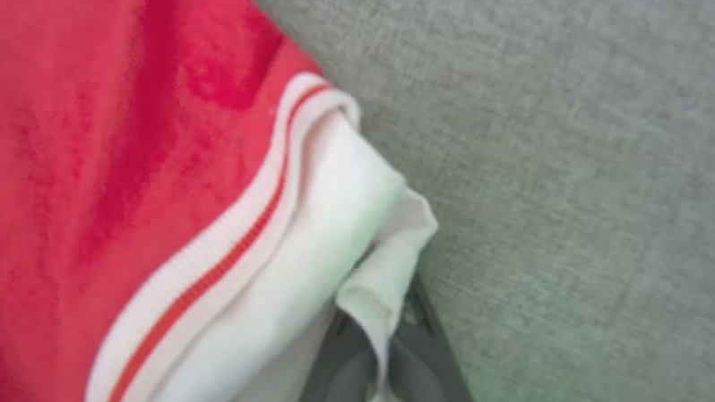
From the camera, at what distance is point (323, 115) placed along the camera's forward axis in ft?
0.243

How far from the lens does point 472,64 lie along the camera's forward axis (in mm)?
93

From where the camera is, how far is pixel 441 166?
0.093 m

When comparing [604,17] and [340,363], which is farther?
[604,17]

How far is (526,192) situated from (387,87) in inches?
1.46

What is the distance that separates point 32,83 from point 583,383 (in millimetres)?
132

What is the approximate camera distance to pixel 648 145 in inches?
3.69

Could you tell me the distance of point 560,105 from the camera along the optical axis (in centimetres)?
9.3

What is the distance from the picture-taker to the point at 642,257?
0.308ft

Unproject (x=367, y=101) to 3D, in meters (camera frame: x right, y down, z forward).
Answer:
(0.002, -0.021, 0.093)

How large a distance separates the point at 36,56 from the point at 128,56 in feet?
0.065

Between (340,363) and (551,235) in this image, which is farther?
(551,235)

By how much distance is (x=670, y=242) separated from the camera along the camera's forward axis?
0.308 feet

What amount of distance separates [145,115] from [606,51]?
0.095 m

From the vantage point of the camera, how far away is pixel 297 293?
6.7 cm

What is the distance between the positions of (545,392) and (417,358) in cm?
4.5

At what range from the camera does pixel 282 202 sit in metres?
0.070

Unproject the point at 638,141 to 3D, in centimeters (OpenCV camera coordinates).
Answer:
(6.1, -1.3, 9.4)

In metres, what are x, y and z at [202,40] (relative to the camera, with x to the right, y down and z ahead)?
(-0.029, -0.030, 0.086)

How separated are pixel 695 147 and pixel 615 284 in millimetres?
35
